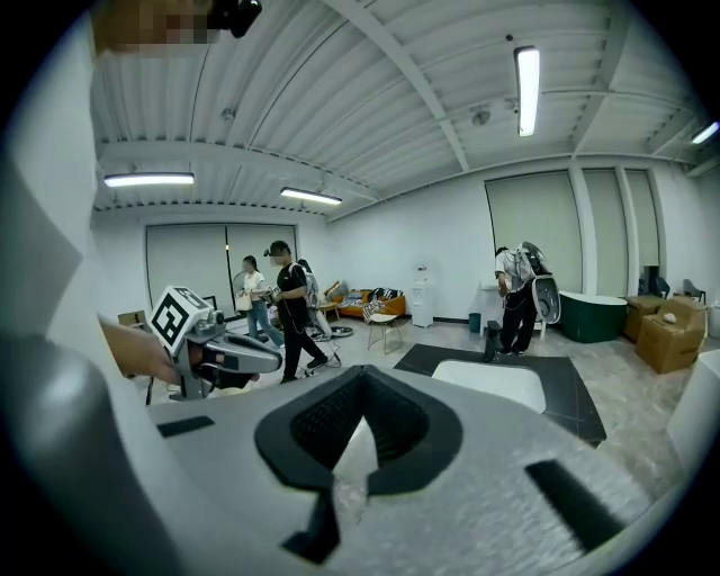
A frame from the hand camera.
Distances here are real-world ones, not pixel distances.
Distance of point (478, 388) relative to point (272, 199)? ~4.33m
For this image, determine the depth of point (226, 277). ~3.22m
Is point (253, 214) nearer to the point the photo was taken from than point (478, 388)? no
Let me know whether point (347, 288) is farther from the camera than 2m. yes
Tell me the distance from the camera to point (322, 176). ~2.49m
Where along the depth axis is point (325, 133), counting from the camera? ~1.65m
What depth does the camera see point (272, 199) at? ~3.30m
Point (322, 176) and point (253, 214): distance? ~2.13m
